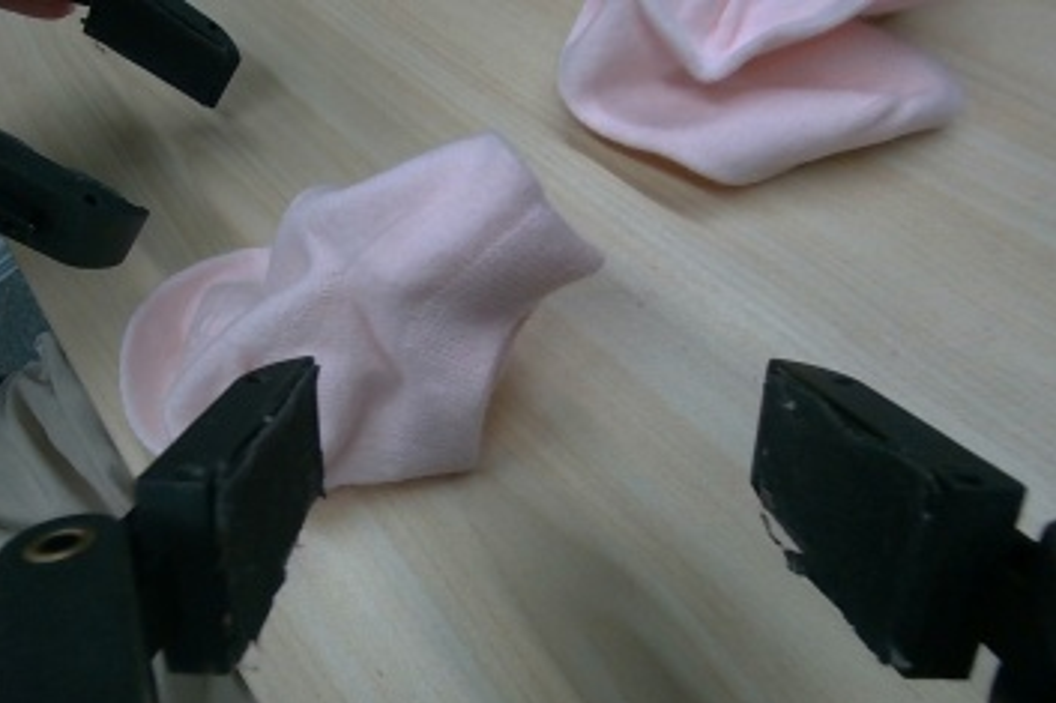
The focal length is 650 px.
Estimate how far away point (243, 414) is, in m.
0.076
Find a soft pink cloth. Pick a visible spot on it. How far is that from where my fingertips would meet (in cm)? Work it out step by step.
Where the fingertips would meet: pixel (532, 396), depth ≈ 11.2 cm
Soft pink cloth: pixel (423, 255), depth ≈ 11.6 cm
Forward = object depth - fingertip depth = 11.6 - 11.2 = 0.4 cm
Right of the fingertips ≈ -1.9 cm
Down from the fingertips ≈ -2.5 cm
Straight-line distance = √(forward² + right² + down²) = √(0.4² + (-1.9)² + (-2.5)²) = 3.2 cm
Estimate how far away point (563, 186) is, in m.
0.175
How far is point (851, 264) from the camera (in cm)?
14.8
